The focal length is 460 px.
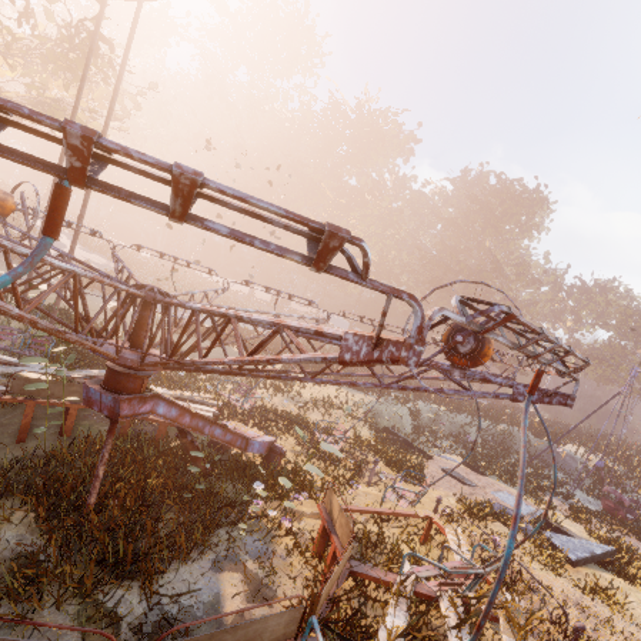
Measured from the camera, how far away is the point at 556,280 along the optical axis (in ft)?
189

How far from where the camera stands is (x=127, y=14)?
49.6 m

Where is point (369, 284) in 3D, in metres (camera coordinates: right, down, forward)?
(0.18, -0.13, 1.72)

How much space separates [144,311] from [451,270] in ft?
180

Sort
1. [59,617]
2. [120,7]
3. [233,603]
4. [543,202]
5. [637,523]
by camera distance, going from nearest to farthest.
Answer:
[59,617]
[233,603]
[637,523]
[120,7]
[543,202]

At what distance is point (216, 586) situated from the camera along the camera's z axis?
581cm

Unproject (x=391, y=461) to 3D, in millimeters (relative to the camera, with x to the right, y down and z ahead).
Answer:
(2285, 4542, 14258)

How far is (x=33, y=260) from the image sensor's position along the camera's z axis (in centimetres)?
143

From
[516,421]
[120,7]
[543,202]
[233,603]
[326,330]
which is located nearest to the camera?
[326,330]

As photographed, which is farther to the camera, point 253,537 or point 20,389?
point 20,389

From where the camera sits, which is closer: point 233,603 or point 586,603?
point 233,603

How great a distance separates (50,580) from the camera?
4929 mm

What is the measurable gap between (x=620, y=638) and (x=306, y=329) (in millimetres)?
9037

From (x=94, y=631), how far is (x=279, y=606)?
10.9ft

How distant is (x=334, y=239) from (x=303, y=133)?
225 ft

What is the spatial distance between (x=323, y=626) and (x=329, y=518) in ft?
8.23

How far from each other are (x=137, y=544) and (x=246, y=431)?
4832mm

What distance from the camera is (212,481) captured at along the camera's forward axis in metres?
8.88

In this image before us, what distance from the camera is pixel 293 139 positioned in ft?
212

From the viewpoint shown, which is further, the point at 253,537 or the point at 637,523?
the point at 637,523

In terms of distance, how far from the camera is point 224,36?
6224 cm

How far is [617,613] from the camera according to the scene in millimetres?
8770

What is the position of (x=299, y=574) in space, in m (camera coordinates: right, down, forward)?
(-0.31, 3.73, 6.44)
